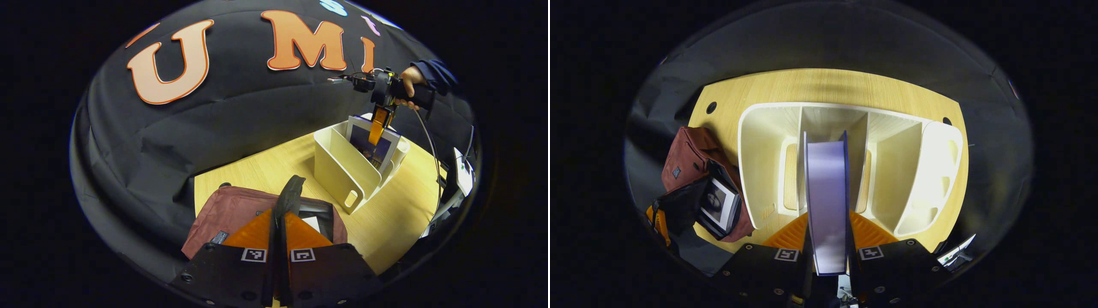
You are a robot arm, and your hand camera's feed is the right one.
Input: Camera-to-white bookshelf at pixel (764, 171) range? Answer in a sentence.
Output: That's 24.3 centimetres.
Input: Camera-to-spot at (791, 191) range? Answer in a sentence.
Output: That's 32.0 centimetres.
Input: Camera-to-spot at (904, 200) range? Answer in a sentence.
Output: That's 18.5 centimetres.
